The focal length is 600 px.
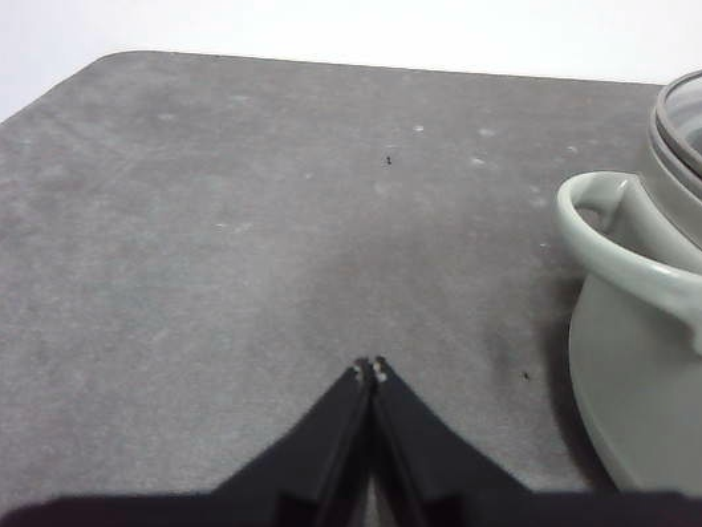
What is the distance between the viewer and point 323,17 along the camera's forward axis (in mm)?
703

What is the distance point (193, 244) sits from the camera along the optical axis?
384 millimetres

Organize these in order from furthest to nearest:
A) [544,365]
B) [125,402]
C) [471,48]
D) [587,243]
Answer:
1. [471,48]
2. [544,365]
3. [125,402]
4. [587,243]

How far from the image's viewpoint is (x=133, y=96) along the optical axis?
23.81 inches

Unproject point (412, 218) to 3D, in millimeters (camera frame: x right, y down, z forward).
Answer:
(43, -32, 426)

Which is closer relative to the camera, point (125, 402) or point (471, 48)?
point (125, 402)

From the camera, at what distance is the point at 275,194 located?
1.459 feet

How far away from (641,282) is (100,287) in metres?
0.283

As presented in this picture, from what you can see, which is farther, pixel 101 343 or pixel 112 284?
pixel 112 284

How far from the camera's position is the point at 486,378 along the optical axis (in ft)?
0.976

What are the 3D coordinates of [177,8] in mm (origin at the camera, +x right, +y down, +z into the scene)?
(-201, -295, 703)

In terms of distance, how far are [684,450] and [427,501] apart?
15.6 centimetres

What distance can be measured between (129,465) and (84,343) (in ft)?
0.271

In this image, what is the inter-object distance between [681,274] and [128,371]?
0.785 feet

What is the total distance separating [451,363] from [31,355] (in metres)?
0.205

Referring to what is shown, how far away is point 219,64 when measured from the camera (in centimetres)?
70.7

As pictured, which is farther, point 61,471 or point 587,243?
point 61,471

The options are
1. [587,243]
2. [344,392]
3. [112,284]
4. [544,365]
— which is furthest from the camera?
[112,284]

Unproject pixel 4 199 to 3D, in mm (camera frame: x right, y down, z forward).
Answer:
(-236, -44, 420)

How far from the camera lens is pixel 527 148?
54.2 centimetres

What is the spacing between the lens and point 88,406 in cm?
27.2

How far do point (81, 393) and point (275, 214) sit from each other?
0.183m

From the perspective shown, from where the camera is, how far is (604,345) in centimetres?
23.4
